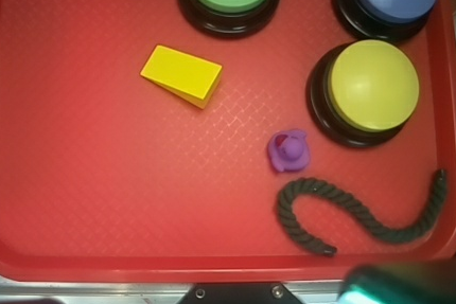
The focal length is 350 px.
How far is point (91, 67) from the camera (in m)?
0.289
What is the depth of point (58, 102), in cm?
28.6
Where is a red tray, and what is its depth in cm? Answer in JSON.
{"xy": [101, 179], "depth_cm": 28.4}
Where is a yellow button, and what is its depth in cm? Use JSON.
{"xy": [372, 78], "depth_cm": 24.8}
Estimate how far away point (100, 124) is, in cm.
28.6
